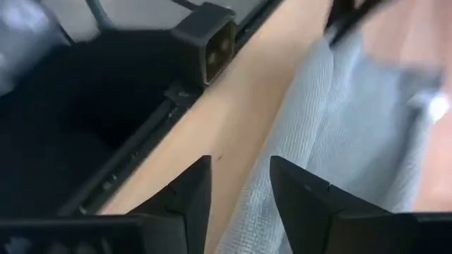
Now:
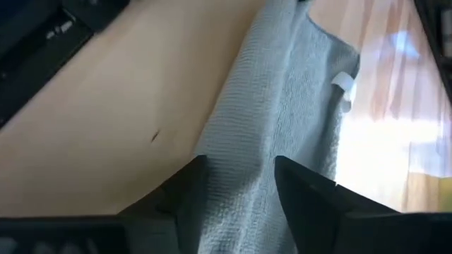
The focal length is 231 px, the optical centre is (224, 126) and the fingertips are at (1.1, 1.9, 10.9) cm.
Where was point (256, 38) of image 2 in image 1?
[291, 92]
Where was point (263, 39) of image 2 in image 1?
[296, 92]
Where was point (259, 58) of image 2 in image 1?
[293, 106]
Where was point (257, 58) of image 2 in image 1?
[291, 106]
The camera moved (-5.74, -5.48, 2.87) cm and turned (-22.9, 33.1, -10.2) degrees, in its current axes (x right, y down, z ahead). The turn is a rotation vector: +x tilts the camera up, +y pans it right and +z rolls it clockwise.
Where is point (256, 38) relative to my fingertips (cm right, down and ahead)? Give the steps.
Match in image 1: (291, 92)
Lens distortion: small
Without the rotation = (291, 92) rotated by (22.9, -33.1, 10.2) degrees = (168, -14)
Shift in x = 168 - 256 = -88 px
Pixels from centre = 168 - 224 = -56 px
Depth = (focal length · move right - pixels from centre · move ahead) / shift = (231 · (-5.74) - (-56) · 2.87) / (-88) = (-1325.94 - (-160.72)) / (-88) = -1165.22 / (-88) = 13.2 cm
Right of the camera = (x - centre x) · depth / focal length = (256 - 224) · 13.2 / 231 = 1.8 cm
Down from the camera = (y - centre y) · depth / focal length = (38 - 126) · 13.2 / 231 = -5.0 cm
Offset = (right, down, depth) - fingertips = (1.8, -5.0, 13.2) - (1.1, 1.9, 10.9) = (0.7, -6.9, 2.3) cm
Between the fingers? no
